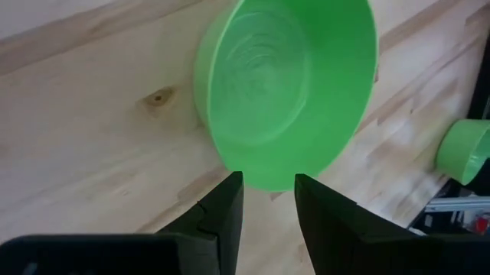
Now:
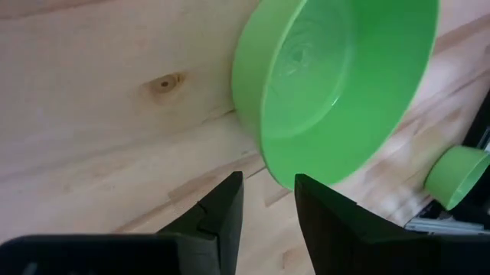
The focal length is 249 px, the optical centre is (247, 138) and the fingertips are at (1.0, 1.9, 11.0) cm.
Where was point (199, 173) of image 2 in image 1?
[200, 174]
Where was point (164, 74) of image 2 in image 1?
[156, 90]
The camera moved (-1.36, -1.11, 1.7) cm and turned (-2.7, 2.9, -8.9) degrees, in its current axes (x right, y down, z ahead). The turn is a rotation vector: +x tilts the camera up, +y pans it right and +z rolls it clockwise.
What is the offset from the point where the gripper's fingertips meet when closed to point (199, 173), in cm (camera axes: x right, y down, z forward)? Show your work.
Match in image 1: (200, 174)
Lens distortion: small
Corrected for the turn = (200, 174) rotated by (2.7, -2.9, 8.9) degrees = (183, 154)
Disparity in y = 154 - 173 = -19 px
Pixels from centre = 154 - 138 = 16 px
Depth = (focal length * move down - pixels from centre * move ahead) / disparity = (249 * (-1.11) - 16 * 1.7) / (-19) = (-276.39 - 27.2) / (-19) = -303.59 / (-19) = 16.0 cm
Right of the camera = (x - centre x) * depth / focal length = (199 - 247) * 16.0 / 249 = -3.1 cm
Down from the camera = (y - centre y) * depth / focal length = (173 - 138) * 16.0 / 249 = 2.2 cm
Offset = (right, down, depth) - fingertips = (-3.1, 2.2, 16.0) - (1.0, 1.9, 11.0) = (-4.1, 0.3, 5.0) cm
Would the fingertips close on that exact spot? no
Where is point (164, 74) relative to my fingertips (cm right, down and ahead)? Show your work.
Match in image 1: (156, 90)
Lens distortion: small
Corrected for the turn = (156, 90) rotated by (2.7, -2.9, 8.9) degrees = (150, 62)
Disparity in x = 150 - 164 = -14 px
Pixels from centre = 150 - 247 = -97 px
Depth = (focal length * move right - pixels from centre * move ahead) / disparity = (249 * (-1.36) - (-97) * 1.7) / (-14) = (-338.64 - (-164.9)) / (-14) = -173.74 / (-14) = 12.4 cm
Right of the camera = (x - centre x) * depth / focal length = (164 - 247) * 12.4 / 249 = -4.1 cm
Down from the camera = (y - centre y) * depth / focal length = (74 - 138) * 12.4 / 249 = -3.2 cm
Offset = (right, down, depth) - fingertips = (-4.1, -3.2, 12.4) - (1.0, 1.9, 11.0) = (-5.1, -5.1, 1.4) cm
Would the fingertips close on that exact spot? no
